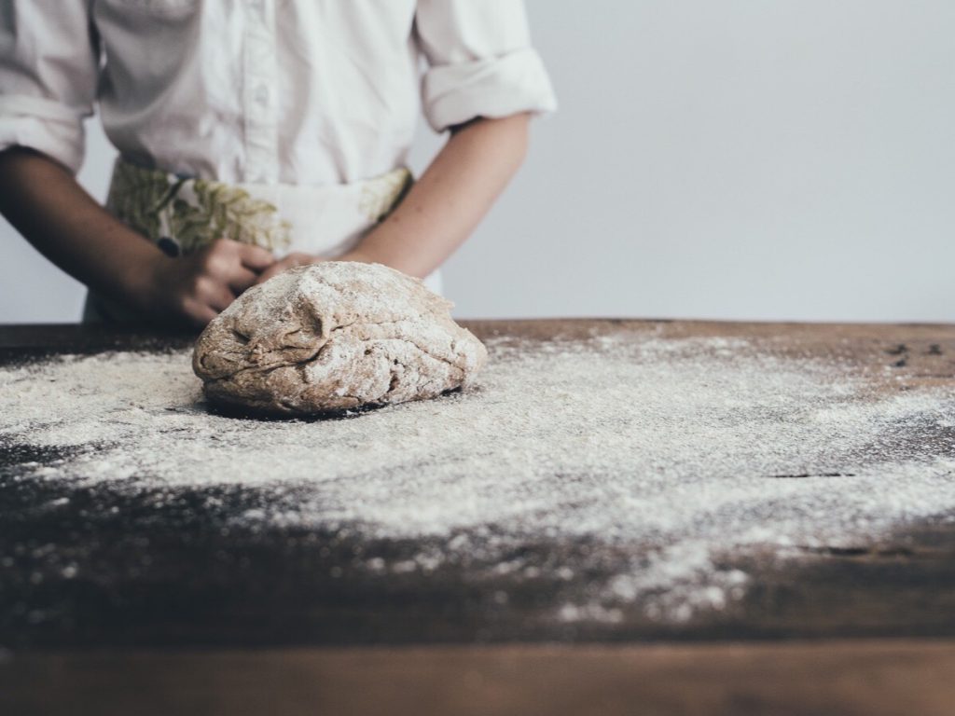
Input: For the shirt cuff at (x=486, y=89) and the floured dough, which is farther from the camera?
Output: The shirt cuff is farther.
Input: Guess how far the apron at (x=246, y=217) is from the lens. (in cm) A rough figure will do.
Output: Around 137 cm.
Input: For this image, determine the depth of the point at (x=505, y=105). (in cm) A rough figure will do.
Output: Approximately 142 cm.
